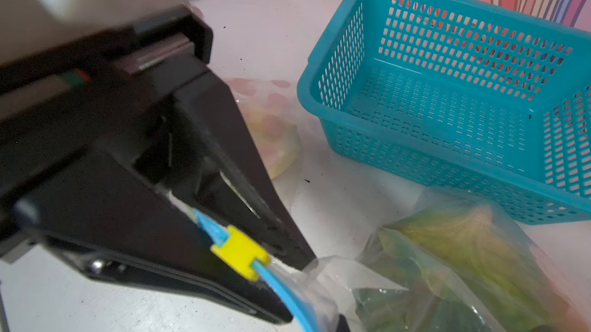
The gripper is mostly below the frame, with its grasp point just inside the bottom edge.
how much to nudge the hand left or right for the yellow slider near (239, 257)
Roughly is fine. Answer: Maybe 0.03 metres left.
